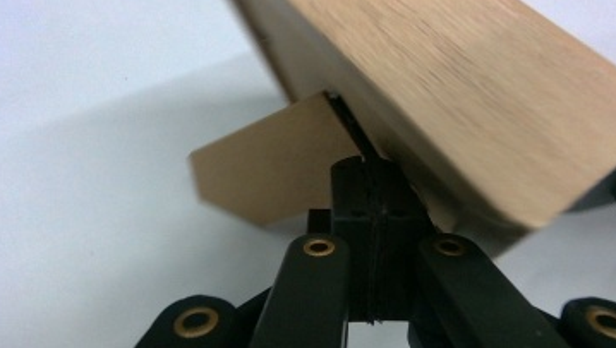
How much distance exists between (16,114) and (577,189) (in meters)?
0.23

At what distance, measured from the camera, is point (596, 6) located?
0.30 m

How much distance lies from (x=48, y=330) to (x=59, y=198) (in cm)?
5.5

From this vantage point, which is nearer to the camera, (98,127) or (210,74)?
(98,127)

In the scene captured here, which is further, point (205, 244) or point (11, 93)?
point (11, 93)

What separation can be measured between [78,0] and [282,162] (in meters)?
0.20

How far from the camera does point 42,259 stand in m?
0.15

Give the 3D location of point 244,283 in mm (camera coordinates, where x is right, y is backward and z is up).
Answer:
(-25, -149, -44)

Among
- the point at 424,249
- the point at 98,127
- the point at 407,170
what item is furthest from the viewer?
the point at 98,127

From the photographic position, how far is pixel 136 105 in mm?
196

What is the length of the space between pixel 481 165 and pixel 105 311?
137 mm

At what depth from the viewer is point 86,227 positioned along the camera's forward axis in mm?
157

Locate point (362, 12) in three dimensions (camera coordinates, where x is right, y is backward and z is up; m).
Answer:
(0.012, -0.079, 0.035)

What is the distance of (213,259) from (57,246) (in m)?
0.06

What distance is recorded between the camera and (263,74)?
0.710 feet

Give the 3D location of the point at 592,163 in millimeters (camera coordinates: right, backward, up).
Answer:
(59, -74, 2)

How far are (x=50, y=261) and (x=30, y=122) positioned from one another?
0.252 feet

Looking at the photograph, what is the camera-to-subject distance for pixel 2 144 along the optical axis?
0.578ft

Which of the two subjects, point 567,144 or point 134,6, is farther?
point 134,6

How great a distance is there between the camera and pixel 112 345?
0.13 meters

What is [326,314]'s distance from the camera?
5.6 cm

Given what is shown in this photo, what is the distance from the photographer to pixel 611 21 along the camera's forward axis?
288 mm

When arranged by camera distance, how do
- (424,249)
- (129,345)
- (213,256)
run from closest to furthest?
1. (424,249)
2. (129,345)
3. (213,256)
